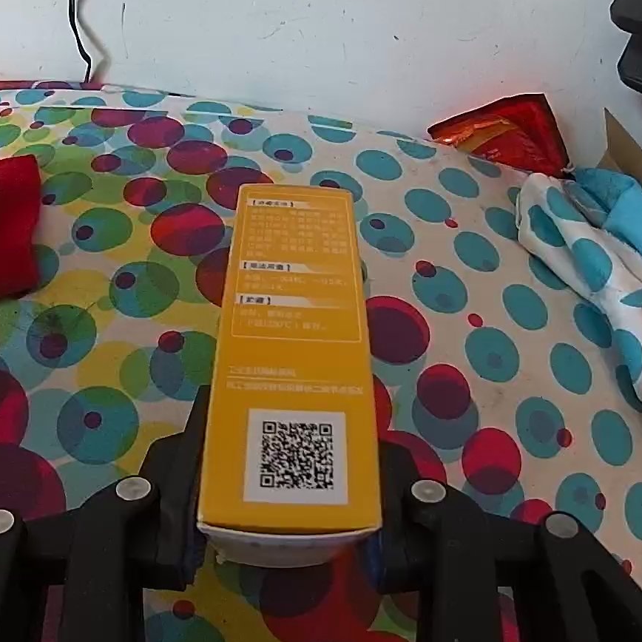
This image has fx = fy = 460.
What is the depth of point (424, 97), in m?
0.231
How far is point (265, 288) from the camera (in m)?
0.094
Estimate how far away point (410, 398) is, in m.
0.140
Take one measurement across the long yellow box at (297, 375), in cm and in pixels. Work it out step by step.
Actual size: about 2.9 cm
Opposite edges: (214, 375), (370, 375)
Apparent size = 370 - 214 = 156 px
